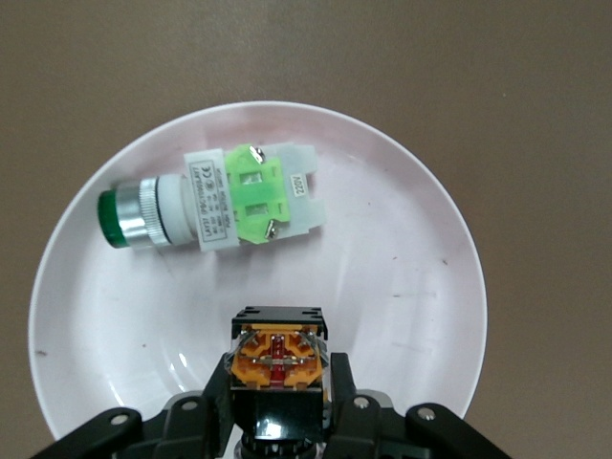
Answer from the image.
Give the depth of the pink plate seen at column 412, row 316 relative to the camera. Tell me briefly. Looks like 174 millimetres.
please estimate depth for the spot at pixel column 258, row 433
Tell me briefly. Roughly 135 millimetres.
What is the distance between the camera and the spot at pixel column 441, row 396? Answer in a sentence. I'd estimate 171 millimetres.
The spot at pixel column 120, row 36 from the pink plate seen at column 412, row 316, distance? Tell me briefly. 177 millimetres
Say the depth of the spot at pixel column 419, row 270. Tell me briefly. Estimated at 172 millimetres.
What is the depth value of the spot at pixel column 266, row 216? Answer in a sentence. It's roughly 136 millimetres from the lens.
